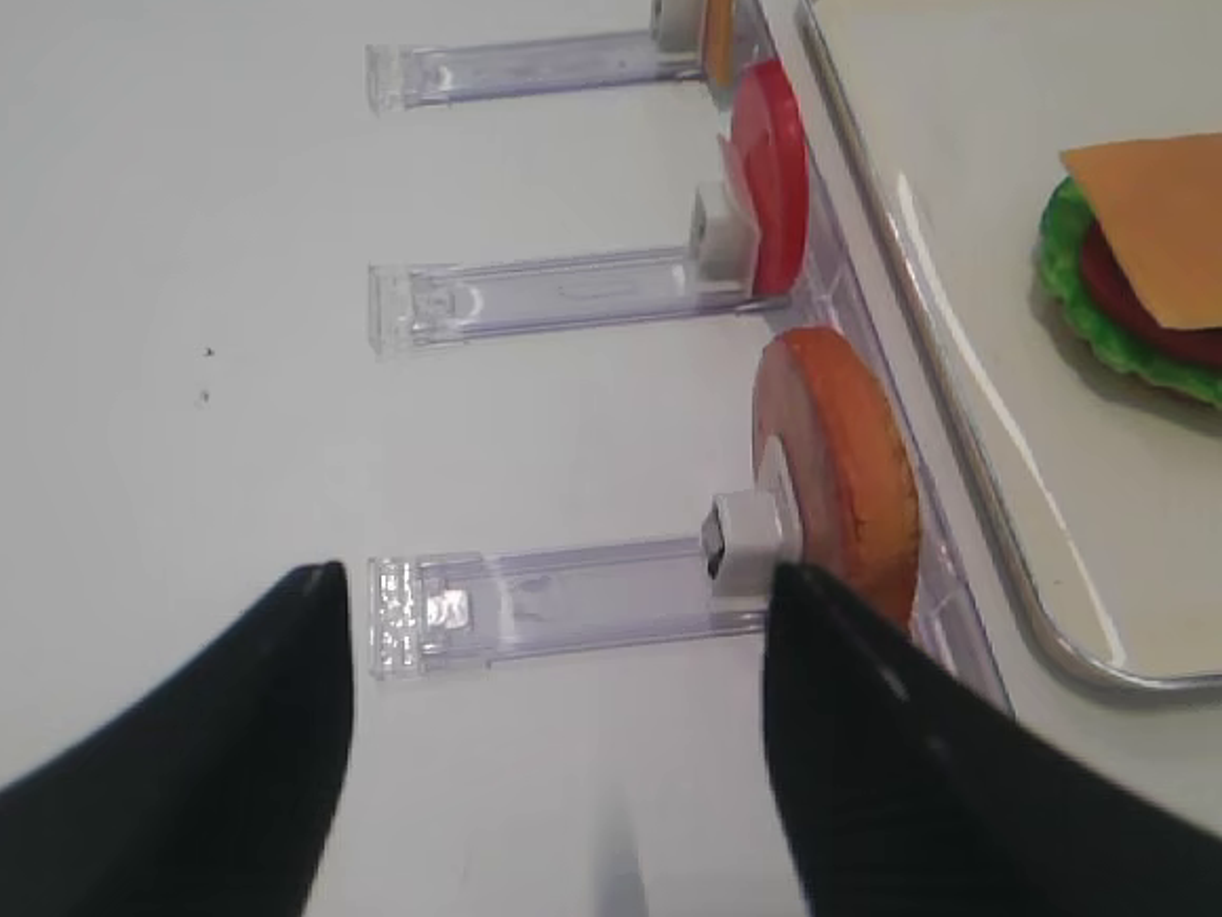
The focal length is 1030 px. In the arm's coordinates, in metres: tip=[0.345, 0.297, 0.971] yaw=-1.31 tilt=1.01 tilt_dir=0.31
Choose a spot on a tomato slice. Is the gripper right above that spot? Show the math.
Tomato slice: at (770, 182)
Spot straight below the gripper: (609, 901)
Error right in the picture ≈ 0.067 m
Error up in the picture ≈ 0.208 m
Picture right, in the arm's axes = (cos(yaw), sin(yaw)) = (cos(-1.31), sin(-1.31)) = (0.258, -0.966)
Picture up, in the arm's axes = (-sin(yaw), cos(yaw)) = (0.966, 0.258)
Move = error right · picture right + error up · picture up = 0.067 · (0.258, -0.966) + 0.208 · (0.966, 0.258) = (0.218, -0.011) m
Target = tip + move = (0.345, 0.297) + (0.218, -0.011) = (0.563, 0.286) m
Distance to move = √(0.218² + (-0.011)²) = 0.218 m
Lined up (within 0.02 m)? 0.218 ≥ 0.02, so no
